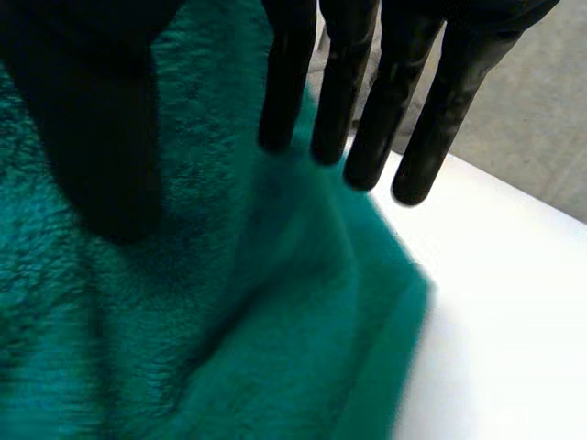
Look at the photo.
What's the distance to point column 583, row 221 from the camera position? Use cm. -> ~45.8 cm.
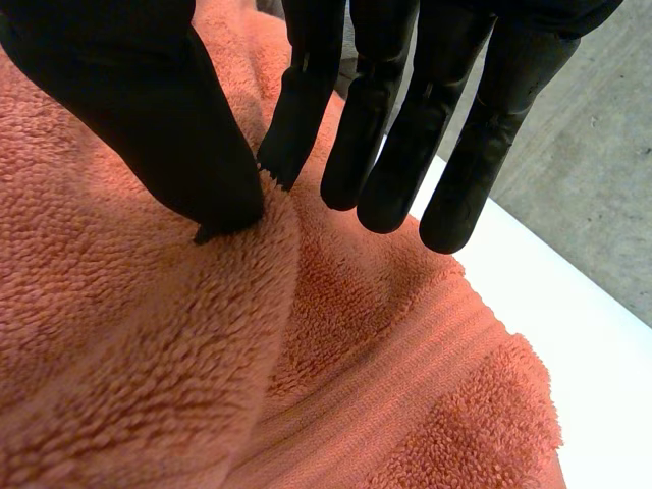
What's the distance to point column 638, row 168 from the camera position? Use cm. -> ~46.9 cm.
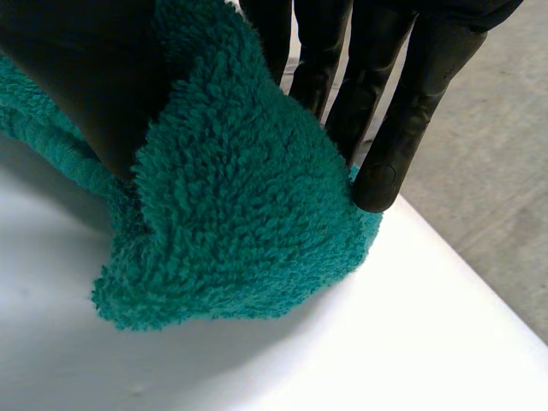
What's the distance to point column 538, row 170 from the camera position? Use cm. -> ~51.3 cm.
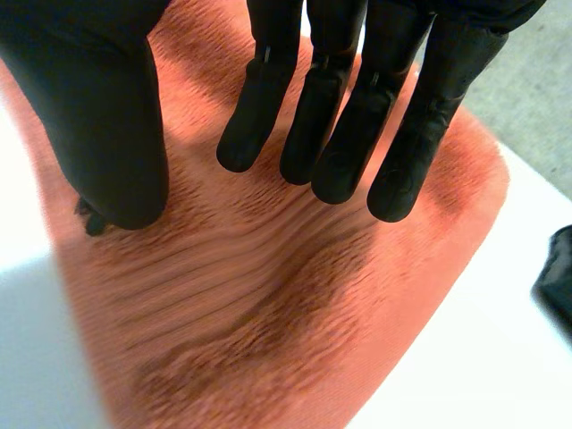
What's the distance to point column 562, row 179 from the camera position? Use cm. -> ~52.2 cm.
